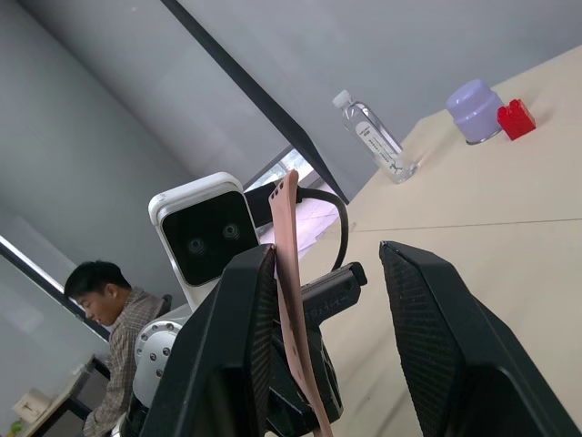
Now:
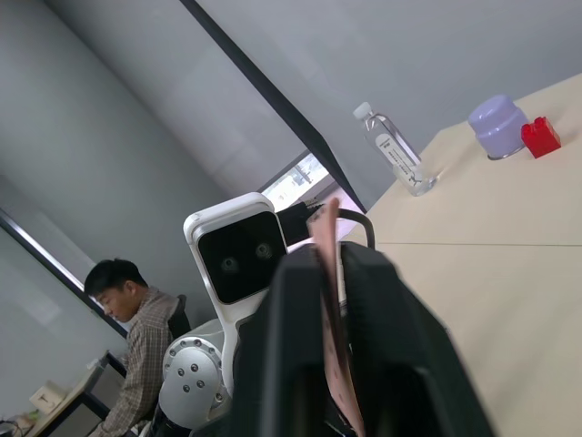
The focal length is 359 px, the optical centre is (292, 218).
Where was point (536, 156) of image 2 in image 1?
[512, 138]
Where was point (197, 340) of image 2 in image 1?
[169, 324]
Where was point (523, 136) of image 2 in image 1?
[499, 118]
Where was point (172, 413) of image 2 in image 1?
[146, 399]
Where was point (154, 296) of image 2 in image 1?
[138, 296]
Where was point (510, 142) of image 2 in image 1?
[487, 126]
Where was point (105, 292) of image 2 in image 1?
[86, 296]
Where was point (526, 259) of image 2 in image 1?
[504, 236]
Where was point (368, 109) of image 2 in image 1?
[347, 97]
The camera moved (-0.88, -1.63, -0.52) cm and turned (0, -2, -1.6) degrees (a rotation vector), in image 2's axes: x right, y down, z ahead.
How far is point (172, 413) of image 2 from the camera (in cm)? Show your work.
Match in image 1: (146, 399)
Lens distortion: small
Corrected for the turn = (146, 399) rotated by (0, 2, 1.6) degrees = (156, 393)
Parallax in y = 393 - 413 = -20 px
Pixels from centre = 393 - 218 = 175 px
Depth = (focal length * move down - pixels from centre * move ahead) / parallax = (359 * (-1.63) - 175 * (-0.52)) / (-20) = (-585.17 - (-91)) / (-20) = -494.17 / (-20) = 24.7 cm
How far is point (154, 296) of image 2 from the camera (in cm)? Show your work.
Match in image 1: (138, 296)
Lens distortion: small
Corrected for the turn = (138, 296) rotated by (0, 2, 1.6) degrees = (151, 291)
Parallax in y = 291 - 296 = -5 px, too small to triangulate
Estimated depth ~ 144.4 cm
